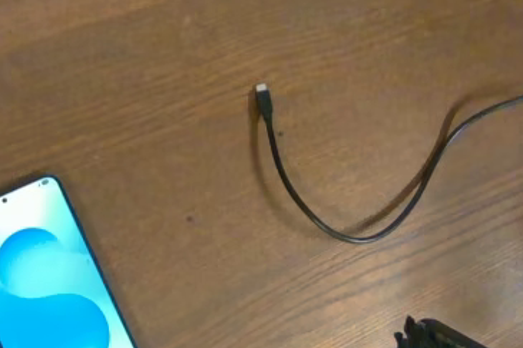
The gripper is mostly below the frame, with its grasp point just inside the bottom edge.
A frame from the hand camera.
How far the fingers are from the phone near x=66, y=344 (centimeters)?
approx. 22.6 cm
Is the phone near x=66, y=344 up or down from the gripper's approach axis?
down
